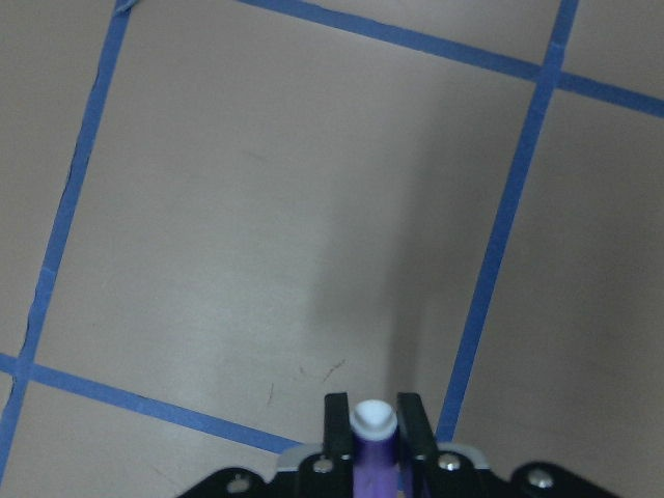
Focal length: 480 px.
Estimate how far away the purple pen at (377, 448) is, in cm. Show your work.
True size ≈ 1.1 cm
Edges: (355, 448), (395, 448)
Size in the image = 395 - 355 = 40 px
Distance = focal length × true size / size in the image = 480 × 1.1 / 40 = 13.2 cm
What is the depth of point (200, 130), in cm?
27.3
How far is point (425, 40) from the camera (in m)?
0.270
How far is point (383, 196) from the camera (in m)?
0.271
